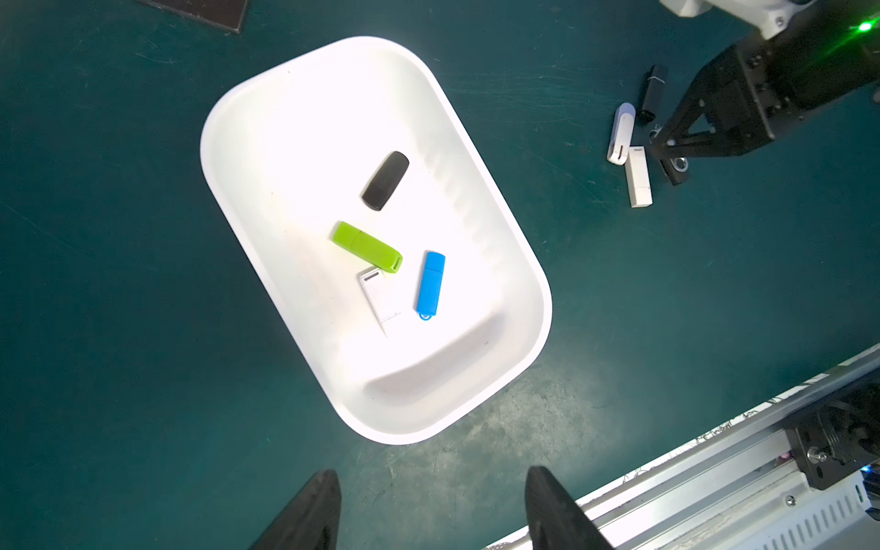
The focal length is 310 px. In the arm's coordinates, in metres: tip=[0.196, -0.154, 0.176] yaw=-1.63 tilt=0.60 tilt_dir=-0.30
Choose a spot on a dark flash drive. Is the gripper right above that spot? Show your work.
Dark flash drive: at (383, 184)
Where the gripper would land: (405, 376)
Gap right in the picture ≈ -0.021 m
Gap up in the picture ≈ 0.146 m
Picture right, in the arm's axes = (cos(yaw), sin(yaw)) = (cos(-1.63), sin(-1.63)) = (-0.059, -0.998)
Picture up, in the arm's axes = (-sin(yaw), cos(yaw)) = (0.998, -0.059)
Move = gap right × picture right + gap up × picture up = -0.021 × (-0.059, -0.998) + 0.146 × (0.998, -0.059) = (0.147, 0.012) m
Target = tip + move = (0.196, -0.154) + (0.147, 0.012) = (0.343, -0.142) m
Length of the move = √(0.147² + 0.012²) = 0.147 m
Lined up (within 0.02 m)? 0.147 ≥ 0.02, so no
